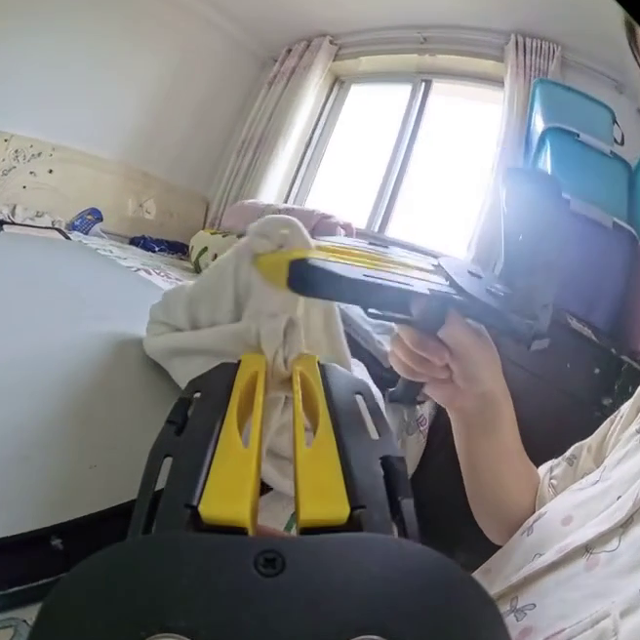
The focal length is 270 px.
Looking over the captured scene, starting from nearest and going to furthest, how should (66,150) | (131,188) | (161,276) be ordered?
(161,276) → (66,150) → (131,188)

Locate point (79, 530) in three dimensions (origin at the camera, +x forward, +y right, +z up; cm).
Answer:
(12.9, -20.4, -18.1)

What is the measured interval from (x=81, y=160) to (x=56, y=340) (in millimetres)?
3995

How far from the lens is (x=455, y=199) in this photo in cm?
281.2

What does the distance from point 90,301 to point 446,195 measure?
339.6cm

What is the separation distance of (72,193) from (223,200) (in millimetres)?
2256

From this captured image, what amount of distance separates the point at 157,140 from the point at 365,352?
440.7 cm

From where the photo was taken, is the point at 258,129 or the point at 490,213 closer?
the point at 490,213

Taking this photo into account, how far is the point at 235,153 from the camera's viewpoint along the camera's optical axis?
384.7cm

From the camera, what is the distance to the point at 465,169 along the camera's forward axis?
274.7 cm

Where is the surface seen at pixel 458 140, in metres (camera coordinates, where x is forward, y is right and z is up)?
(2.802, 1.755, 2.196)

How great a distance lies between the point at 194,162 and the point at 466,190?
13.222 feet

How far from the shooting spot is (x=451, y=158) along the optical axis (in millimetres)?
2852

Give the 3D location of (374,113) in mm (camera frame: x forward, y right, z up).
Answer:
(3473, 910, 3068)

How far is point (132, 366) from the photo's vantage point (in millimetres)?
418

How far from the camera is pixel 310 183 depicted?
3.910 m

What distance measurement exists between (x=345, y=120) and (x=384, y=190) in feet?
5.193

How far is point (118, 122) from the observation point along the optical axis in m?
2.604

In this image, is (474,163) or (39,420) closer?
(39,420)

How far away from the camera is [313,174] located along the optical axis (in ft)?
12.793

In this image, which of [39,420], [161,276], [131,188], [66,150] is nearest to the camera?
[39,420]

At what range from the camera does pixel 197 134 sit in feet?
12.056

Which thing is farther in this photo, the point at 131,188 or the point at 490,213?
the point at 131,188
